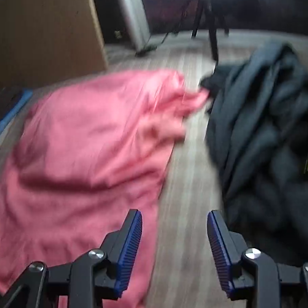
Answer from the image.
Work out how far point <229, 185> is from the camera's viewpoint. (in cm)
24.5 cm.
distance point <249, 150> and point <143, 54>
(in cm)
45.6 cm.
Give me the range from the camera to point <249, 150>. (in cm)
24.3 cm.
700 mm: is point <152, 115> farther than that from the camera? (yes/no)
No.
